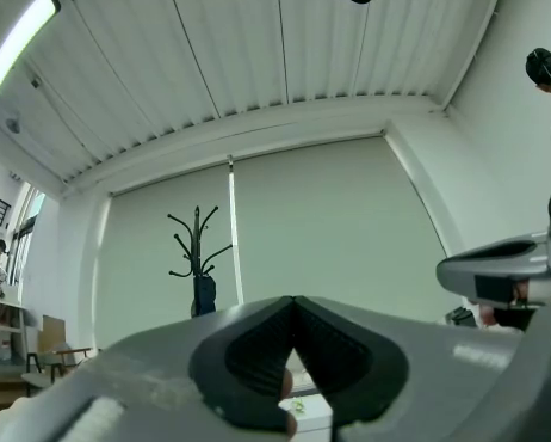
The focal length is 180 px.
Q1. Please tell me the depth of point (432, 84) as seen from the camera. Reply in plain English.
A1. The scene depth at point (432, 84) is 1.33 m.

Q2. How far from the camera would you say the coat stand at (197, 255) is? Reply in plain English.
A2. The coat stand at (197, 255) sits 0.92 m from the camera.

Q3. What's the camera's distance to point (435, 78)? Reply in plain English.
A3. The range from the camera to point (435, 78) is 1.25 m.

